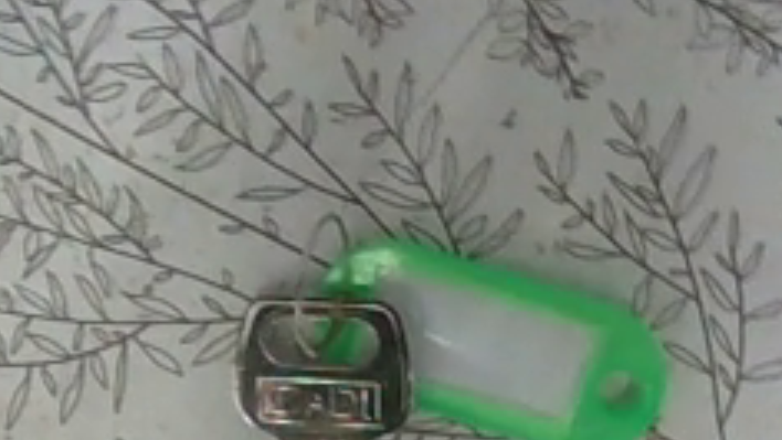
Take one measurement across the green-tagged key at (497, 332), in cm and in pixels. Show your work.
Real size ≈ 2.2 cm
Edges: (469, 424), (516, 272)
Size in pixels = √((516 − 469)² + (424 − 272)²) = 159 px
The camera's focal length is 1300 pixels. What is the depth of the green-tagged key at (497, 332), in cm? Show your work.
Depth = focal length × real size / size in pixels = 1300 × 2.2 / 159 = 18.0 cm
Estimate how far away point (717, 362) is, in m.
0.18
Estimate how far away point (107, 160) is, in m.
0.17
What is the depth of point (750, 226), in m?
0.17
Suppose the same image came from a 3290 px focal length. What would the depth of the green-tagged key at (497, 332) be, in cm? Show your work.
Depth = focal length × real size / size in pixels = 3290 × 2.2 / 159 = 45.5 cm
